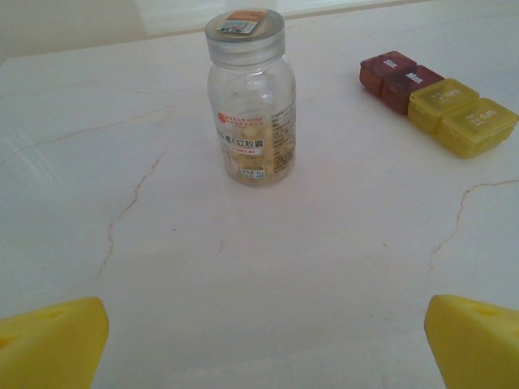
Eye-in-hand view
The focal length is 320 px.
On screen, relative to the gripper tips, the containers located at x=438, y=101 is higher.
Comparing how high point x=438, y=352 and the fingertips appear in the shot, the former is lower.
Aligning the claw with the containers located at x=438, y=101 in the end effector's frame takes 12 cm to the right and 4 cm up.
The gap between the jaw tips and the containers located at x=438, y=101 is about 20 cm.
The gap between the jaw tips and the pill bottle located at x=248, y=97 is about 11 cm.
